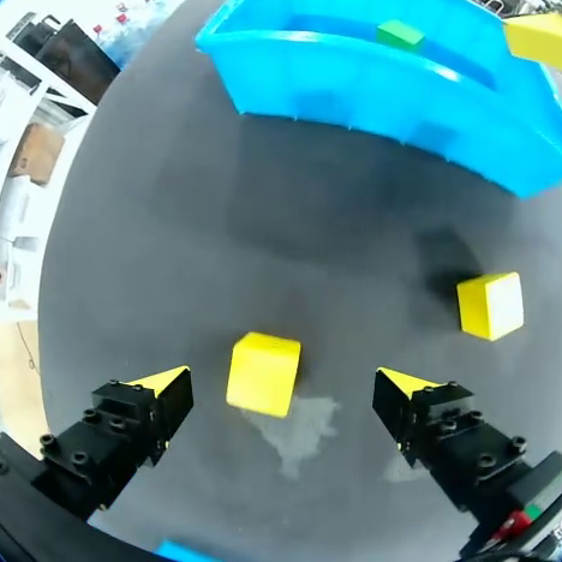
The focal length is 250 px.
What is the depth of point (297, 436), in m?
0.14
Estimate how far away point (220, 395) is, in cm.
14.1
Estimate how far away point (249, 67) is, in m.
0.09
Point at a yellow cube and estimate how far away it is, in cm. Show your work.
Location: (263, 372)
Edge pixels: (229, 366), (295, 381)
Apparent span = √((295 - 229)² + (381 - 366)²) = 68 px
Real span ≈ 3.1 cm
Depth = focal length × real span / apparent span = 250 × 3.1 / 68 = 11.4 cm
